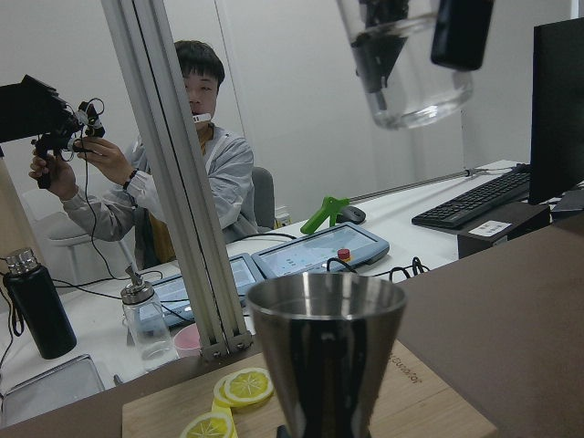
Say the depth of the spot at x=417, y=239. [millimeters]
1066 millimeters

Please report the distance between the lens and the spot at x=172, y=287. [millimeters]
1006 millimeters

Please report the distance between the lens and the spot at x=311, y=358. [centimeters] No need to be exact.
11 centimeters

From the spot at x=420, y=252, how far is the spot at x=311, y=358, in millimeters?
938 millimeters

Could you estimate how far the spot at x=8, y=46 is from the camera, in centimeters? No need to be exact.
200 centimeters

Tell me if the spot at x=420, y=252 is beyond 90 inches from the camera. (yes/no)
no

